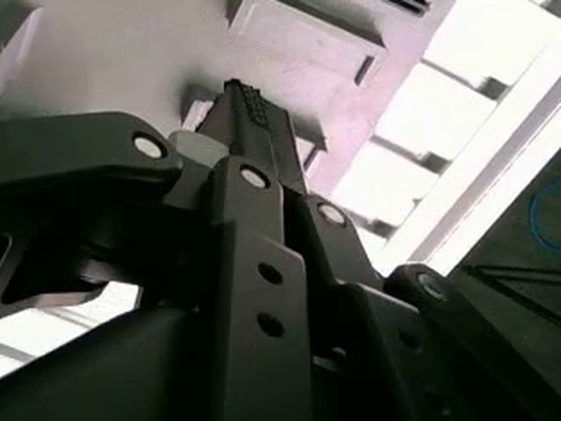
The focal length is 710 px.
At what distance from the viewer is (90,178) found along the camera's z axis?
0.336 feet

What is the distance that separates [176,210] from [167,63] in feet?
0.559

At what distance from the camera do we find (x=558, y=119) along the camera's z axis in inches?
12.06

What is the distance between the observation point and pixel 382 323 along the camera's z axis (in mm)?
101

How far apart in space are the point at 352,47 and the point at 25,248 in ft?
0.606

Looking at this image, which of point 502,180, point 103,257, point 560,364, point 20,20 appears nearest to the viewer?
point 103,257

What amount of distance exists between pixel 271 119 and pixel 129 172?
0.059 m

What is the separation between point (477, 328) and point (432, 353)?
0.085 ft

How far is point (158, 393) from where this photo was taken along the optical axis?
0.078 meters

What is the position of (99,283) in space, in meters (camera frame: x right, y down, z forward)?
(-0.029, 0.012, 0.113)

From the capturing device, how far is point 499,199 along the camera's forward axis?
1.079ft

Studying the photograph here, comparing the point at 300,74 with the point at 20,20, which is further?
the point at 300,74

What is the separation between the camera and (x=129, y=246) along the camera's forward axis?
11.4 cm

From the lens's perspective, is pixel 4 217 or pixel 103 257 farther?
pixel 103 257

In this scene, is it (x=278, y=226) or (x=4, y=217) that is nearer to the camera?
(x=4, y=217)

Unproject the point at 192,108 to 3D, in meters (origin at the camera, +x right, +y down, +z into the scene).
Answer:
(-0.034, -0.040, 0.273)

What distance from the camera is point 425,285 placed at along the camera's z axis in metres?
0.128

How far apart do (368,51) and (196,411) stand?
20.9 cm

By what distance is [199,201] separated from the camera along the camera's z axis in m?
0.120

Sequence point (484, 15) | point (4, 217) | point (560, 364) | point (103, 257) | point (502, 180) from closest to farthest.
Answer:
point (4, 217) < point (103, 257) < point (484, 15) < point (502, 180) < point (560, 364)

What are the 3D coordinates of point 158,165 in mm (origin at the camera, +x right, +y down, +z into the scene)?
(-20, -7, 115)

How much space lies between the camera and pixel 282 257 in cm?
10.4

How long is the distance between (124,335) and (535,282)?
1333mm
